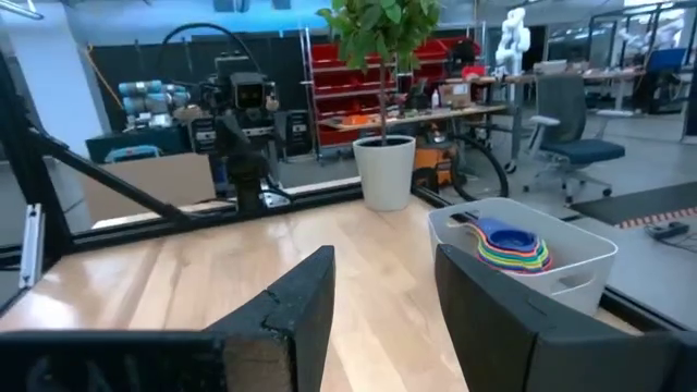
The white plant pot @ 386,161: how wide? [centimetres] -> About 10.4cm.
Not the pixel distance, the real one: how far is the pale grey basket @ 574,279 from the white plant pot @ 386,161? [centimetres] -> Looks like 39.9cm.
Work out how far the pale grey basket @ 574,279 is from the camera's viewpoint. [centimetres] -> It's roughly 35.7cm from the lens.
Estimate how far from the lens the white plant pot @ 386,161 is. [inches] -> That's 27.1in.
